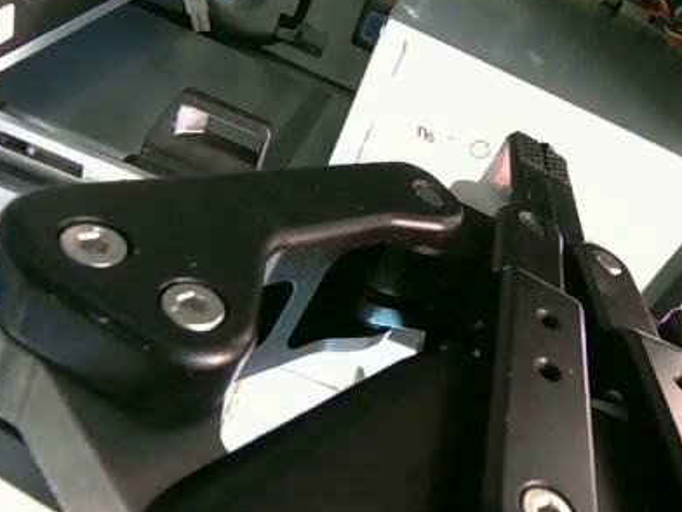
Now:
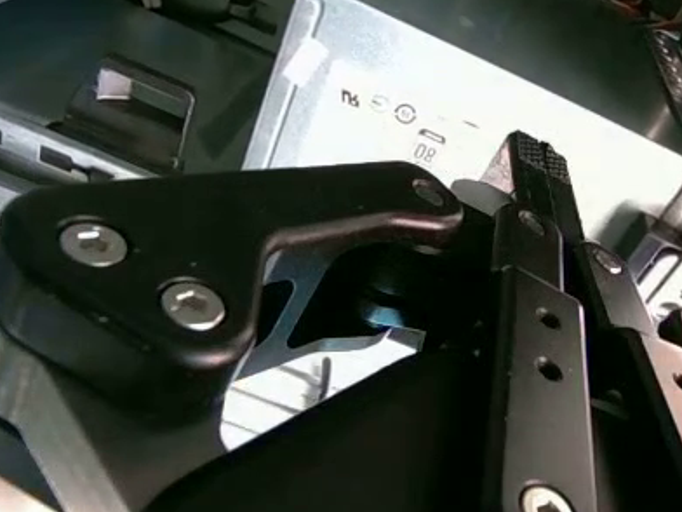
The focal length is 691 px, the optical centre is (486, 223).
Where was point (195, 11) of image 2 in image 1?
[243, 34]
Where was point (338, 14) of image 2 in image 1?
[419, 54]
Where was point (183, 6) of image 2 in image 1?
[231, 29]
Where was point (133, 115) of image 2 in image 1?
[208, 149]
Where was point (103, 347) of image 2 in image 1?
on the gripper
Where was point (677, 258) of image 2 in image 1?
out of view
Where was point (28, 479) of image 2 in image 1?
on the gripper
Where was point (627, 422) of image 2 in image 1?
on the gripper
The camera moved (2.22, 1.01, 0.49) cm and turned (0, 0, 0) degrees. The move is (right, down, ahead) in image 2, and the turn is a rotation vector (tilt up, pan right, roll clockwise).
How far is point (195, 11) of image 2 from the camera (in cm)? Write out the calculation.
Same point in image 1: (243, 34)
Lens distortion: small
With the camera's turn undone = (243, 34) rotated by (0, 0, 0) degrees = (243, 34)
Shift in x = 243 - 195 = 48 px
Pixels from centre = 243 - 486 = -243 px
Depth = (focal length * move right - pixels from centre * move ahead) / shift = (691 * 2.22 - (-243) * 0.49) / 48 = (1534.02 - (-119.07)) / 48 = 1653.09 / 48 = 34.4 cm
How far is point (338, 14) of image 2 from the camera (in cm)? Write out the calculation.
Same point in image 1: (419, 54)
Lens distortion: small
With the camera's turn undone = (419, 54) rotated by (0, 0, 0) degrees = (419, 54)
Shift in x = 419 - 338 = 81 px
Pixels from centre = 419 - 486 = -67 px
Depth = (focal length * move right - pixels from centre * move ahead) / shift = (691 * 2.22 - (-67) * 0.49) / 81 = (1534.02 - (-32.83)) / 81 = 1566.85 / 81 = 19.3 cm
